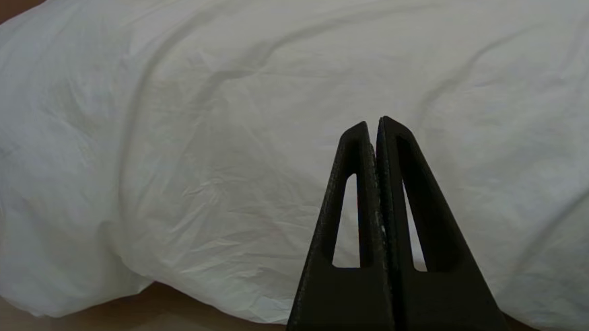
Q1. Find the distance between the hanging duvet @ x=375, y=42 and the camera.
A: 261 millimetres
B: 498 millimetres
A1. B

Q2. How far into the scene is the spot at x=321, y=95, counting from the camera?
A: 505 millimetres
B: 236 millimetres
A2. A

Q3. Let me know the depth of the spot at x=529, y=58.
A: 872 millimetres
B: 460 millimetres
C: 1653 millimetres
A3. B

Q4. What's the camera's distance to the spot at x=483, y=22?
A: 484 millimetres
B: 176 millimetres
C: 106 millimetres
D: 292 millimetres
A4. A

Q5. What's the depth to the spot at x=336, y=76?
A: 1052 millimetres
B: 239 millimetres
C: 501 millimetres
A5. C

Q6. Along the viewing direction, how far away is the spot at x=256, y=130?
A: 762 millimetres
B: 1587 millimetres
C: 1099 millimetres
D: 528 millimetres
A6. D

